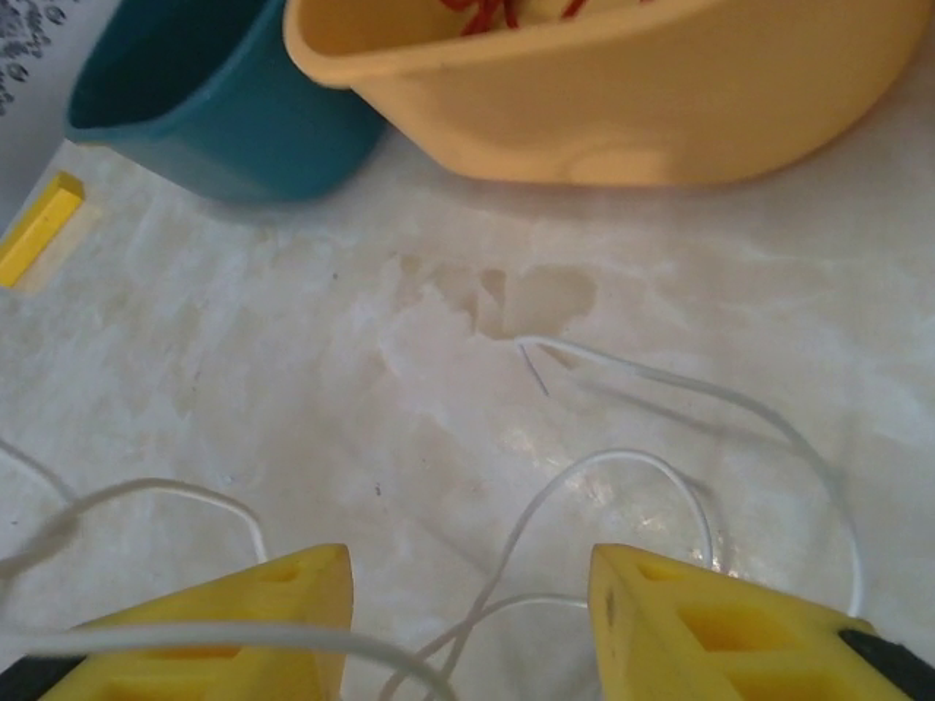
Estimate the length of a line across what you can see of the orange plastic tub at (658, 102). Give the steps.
Physical size ≈ 11.8 cm
Edge pixels: (360, 93), (883, 93)
Size in the image = 883 - 360 = 523 px
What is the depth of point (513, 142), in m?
0.14
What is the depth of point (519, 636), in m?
0.13
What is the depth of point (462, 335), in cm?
17.4
